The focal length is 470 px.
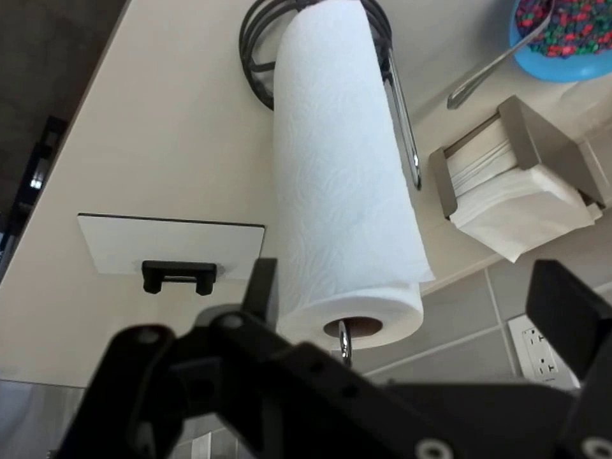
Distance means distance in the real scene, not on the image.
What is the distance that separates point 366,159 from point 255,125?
0.973ft

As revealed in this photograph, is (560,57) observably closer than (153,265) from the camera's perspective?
Yes

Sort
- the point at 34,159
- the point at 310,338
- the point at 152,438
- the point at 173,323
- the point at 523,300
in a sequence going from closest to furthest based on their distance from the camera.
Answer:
the point at 152,438 < the point at 310,338 < the point at 523,300 < the point at 173,323 < the point at 34,159

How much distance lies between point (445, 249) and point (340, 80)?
0.477 m

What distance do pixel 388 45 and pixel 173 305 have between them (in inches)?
31.34

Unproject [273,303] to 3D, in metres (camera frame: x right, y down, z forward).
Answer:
(-0.010, 0.022, 0.141)

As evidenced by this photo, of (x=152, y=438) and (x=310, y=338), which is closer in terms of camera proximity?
(x=152, y=438)

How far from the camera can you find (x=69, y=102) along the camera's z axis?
67.51 inches

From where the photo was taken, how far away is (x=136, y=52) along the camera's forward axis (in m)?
0.504

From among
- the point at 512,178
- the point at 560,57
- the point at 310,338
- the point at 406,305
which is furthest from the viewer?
the point at 512,178

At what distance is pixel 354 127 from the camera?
35.2 cm

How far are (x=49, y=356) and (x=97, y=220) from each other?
0.768 metres

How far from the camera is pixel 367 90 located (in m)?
0.371

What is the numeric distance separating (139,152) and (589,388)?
63.2 cm

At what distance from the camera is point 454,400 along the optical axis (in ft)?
0.296

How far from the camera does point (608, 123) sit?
0.607 metres

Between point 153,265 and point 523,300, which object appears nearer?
point 523,300

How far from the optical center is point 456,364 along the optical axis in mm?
737

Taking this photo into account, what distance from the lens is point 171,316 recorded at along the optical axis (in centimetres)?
112.1

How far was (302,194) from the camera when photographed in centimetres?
34.6

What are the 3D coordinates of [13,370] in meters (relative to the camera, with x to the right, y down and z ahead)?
(-0.866, 0.416, 1.400)

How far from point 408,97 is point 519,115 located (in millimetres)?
134

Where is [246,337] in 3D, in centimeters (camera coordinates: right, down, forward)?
(-1.4, 2.5, 11.0)
